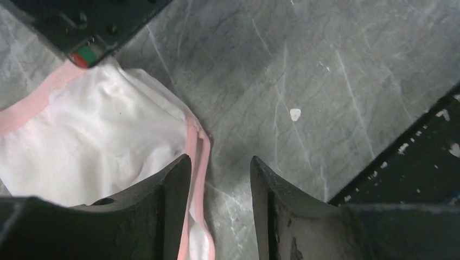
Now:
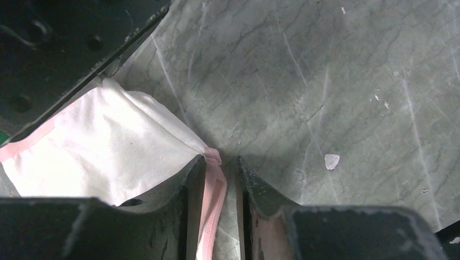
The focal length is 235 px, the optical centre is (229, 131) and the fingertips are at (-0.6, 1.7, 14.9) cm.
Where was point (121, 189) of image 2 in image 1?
[112, 157]
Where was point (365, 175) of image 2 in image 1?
[320, 123]
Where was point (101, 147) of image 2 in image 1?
[93, 119]
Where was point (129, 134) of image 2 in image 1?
[119, 105]
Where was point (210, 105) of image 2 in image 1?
[197, 76]
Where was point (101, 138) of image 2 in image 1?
[94, 110]
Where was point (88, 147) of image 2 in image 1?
[81, 119]
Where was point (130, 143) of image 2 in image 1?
[119, 113]
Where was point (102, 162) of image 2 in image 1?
[94, 133]
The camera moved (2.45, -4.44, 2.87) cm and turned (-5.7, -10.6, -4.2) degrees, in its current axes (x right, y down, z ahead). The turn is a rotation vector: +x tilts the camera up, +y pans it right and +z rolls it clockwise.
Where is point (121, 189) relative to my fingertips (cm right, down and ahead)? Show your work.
In image 1: (112, 157)
Lens distortion: small
With the camera's turn undone = (112, 157) rotated by (5.7, 10.6, 4.2) degrees = (162, 126)
Disparity in y = 126 - 189 = -63 px
Pixels from centre = 126 - 131 = -5 px
Depth = (focal length * move down - pixels from centre * move ahead) / disparity = (235 * (-4.44) - (-5) * 2.87) / (-63) = (-1043.4 - (-14.35)) / (-63) = -1029.05 / (-63) = 16.3 cm
Right of the camera = (x - centre x) * depth / focal length = (121 - 229) * 16.3 / 235 = -7.5 cm
Down from the camera = (y - centre y) * depth / focal length = (189 - 131) * 16.3 / 235 = 4.0 cm
Offset = (right, down, depth) - fingertips = (-7.5, 4.0, 16.3) - (-0.6, 1.7, 14.9) = (-6.9, 2.3, 1.4) cm
Between the fingers? no
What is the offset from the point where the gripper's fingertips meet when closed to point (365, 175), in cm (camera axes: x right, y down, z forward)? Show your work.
In image 1: (320, 123)
Lens distortion: small
With the camera's turn undone = (320, 123) rotated by (5.7, 10.6, 4.2) degrees = (377, 107)
Disparity in y = 107 - 175 = -68 px
Pixels from centre = 107 - 131 = -24 px
Depth = (focal length * move down - pixels from centre * move ahead) / disparity = (235 * (-4.44) - (-24) * 2.87) / (-68) = (-1043.4 - (-68.88)) / (-68) = -974.52 / (-68) = 14.3 cm
Right of the camera = (x - centre x) * depth / focal length = (365 - 229) * 14.3 / 235 = 8.3 cm
Down from the camera = (y - centre y) * depth / focal length = (175 - 131) * 14.3 / 235 = 2.7 cm
Offset = (right, down, depth) - fingertips = (8.3, 2.7, 14.3) - (-0.6, 1.7, 14.9) = (8.9, 1.0, -0.6) cm
Between the fingers? no
